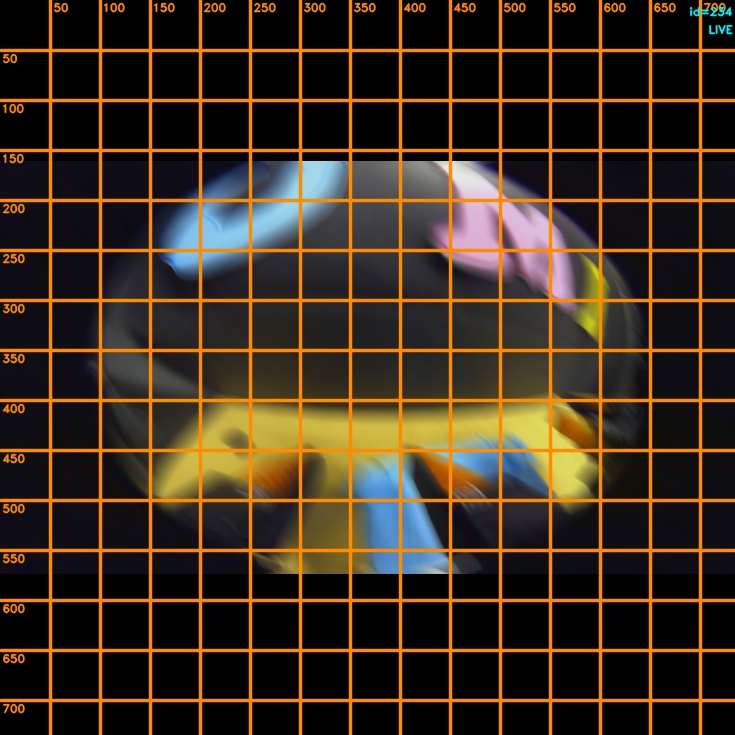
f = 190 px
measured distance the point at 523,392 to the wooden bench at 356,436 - 380 millimeters
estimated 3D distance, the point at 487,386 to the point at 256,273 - 399 millimeters
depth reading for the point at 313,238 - 133 millimeters
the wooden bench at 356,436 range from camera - 304 millimeters
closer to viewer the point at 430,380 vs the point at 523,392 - the point at 430,380
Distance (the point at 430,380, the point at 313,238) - 264 millimeters
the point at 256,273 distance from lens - 148 millimeters
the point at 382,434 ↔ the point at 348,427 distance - 63 millimeters
